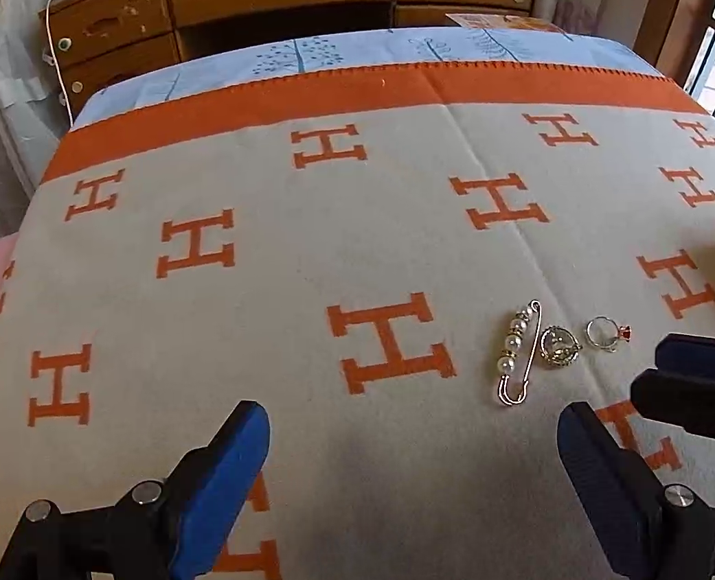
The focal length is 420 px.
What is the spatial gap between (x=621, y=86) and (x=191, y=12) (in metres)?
0.86

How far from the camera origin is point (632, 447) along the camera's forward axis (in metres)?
0.14

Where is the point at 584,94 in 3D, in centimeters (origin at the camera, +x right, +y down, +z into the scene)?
(19.9, -18.0, 31.2)

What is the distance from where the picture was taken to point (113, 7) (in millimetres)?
669

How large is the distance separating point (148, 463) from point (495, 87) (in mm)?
356

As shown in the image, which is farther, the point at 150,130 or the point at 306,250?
the point at 150,130

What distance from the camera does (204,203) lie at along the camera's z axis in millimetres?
243

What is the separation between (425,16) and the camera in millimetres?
810

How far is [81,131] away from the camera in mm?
321

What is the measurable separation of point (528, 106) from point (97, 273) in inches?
12.96

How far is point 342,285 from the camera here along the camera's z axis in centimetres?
20.2

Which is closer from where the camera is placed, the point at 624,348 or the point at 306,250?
the point at 624,348

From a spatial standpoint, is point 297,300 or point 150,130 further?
point 150,130

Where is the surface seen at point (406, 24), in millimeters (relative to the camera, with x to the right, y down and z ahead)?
(96, -608, 825)

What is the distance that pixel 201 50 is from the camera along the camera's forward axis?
2.727 feet

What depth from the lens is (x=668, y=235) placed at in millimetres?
213

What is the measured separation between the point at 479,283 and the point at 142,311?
0.564 feet
